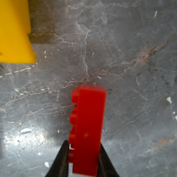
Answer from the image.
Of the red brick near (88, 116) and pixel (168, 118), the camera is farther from pixel (168, 118).
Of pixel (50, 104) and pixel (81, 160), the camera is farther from pixel (50, 104).
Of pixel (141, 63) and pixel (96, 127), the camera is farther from pixel (141, 63).
